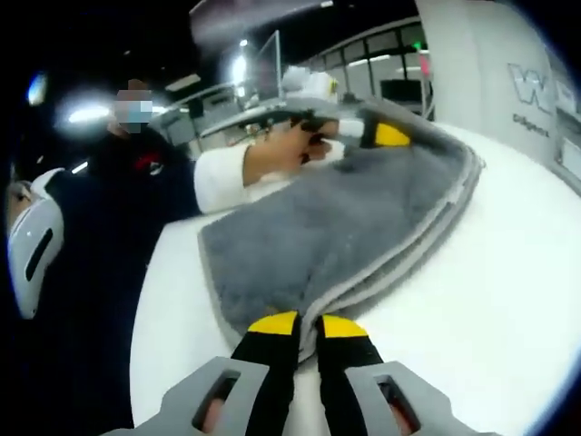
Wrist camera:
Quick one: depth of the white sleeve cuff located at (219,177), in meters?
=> Close to 0.259 meters.
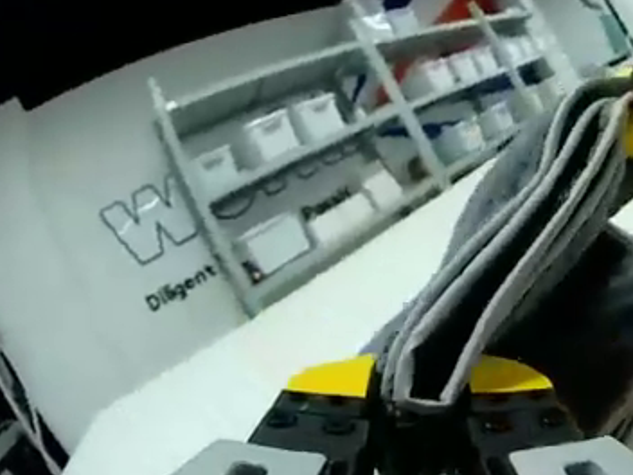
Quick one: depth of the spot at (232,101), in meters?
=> Close to 2.342 meters.
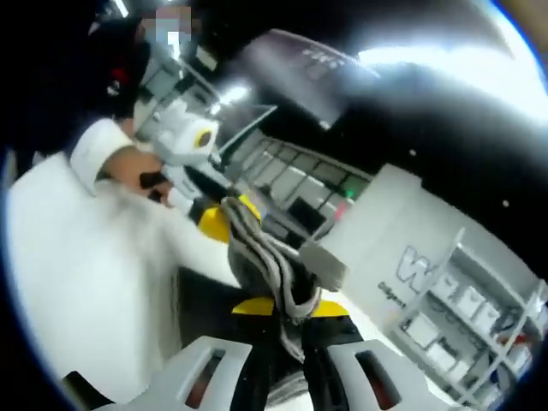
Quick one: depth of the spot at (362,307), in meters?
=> Close to 2.129 meters.
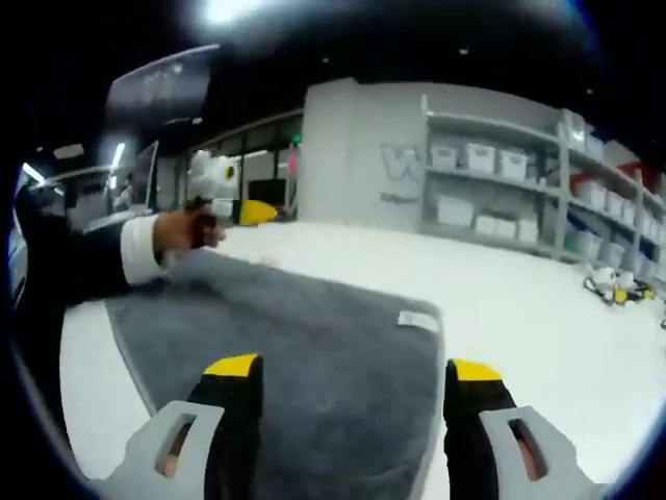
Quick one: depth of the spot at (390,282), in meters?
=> Close to 0.406 meters.
